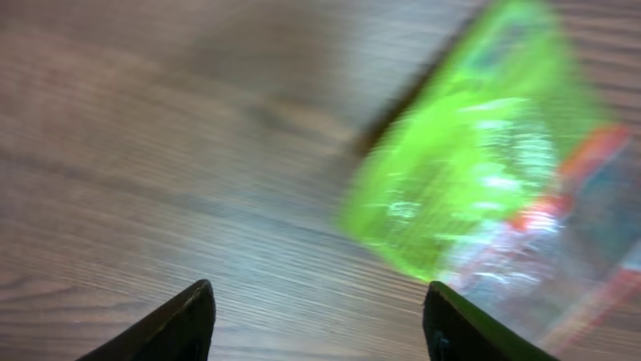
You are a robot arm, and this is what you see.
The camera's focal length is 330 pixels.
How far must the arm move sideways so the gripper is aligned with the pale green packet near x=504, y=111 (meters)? Best guess: 0.103 meters right.
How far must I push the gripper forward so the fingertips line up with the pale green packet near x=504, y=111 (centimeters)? 10.7 centimeters.
